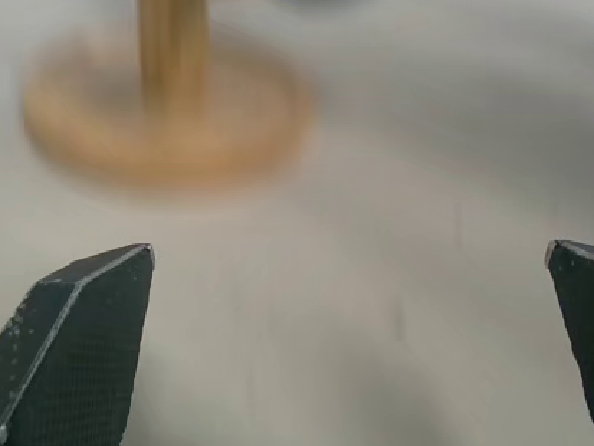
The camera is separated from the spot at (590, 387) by 8.5 centimetres.
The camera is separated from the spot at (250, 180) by 20.8 centimetres.
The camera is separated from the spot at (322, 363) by 14.6 centimetres.
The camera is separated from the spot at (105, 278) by 8.0 centimetres.
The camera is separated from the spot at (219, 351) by 14.3 centimetres.
